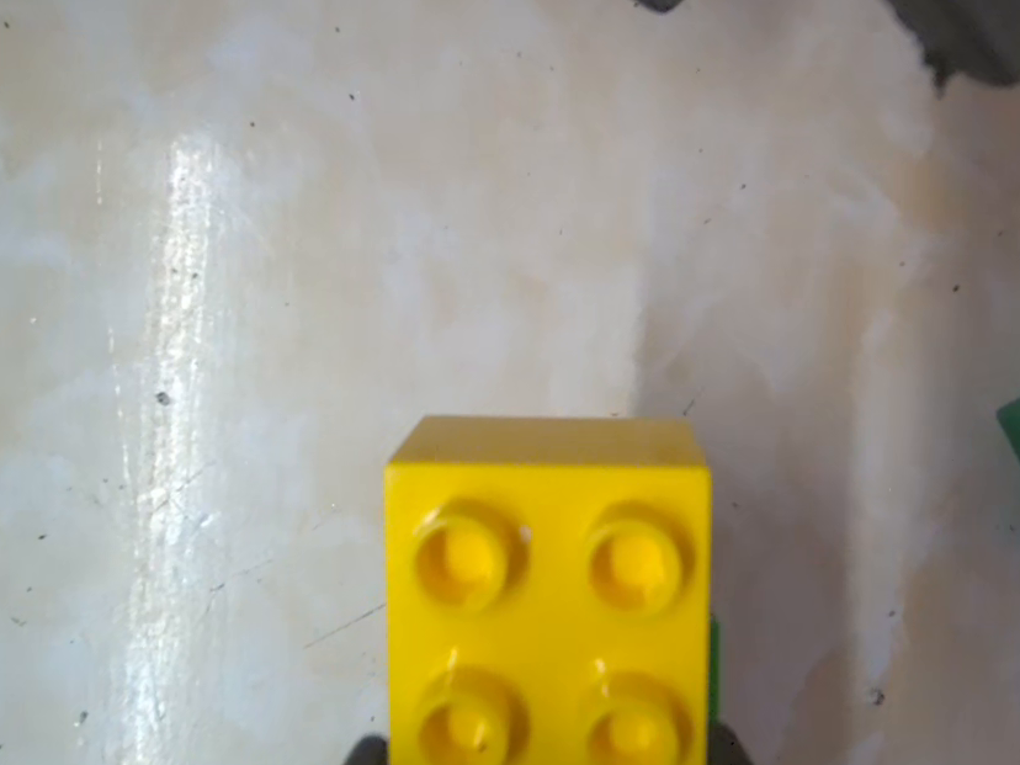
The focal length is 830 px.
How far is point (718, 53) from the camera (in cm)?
16.8
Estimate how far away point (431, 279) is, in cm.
16.4
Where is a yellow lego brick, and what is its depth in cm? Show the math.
Pixel: (548, 519)
Opposite edges: (390, 689), (706, 694)
Span in the image = √((706 − 390)² + (694 − 689)²) = 316 px
True span ≈ 3.1 cm
Depth = focal length × true span / span in the image = 830 × 3.1 / 316 = 8.1 cm
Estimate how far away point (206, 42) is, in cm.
16.5
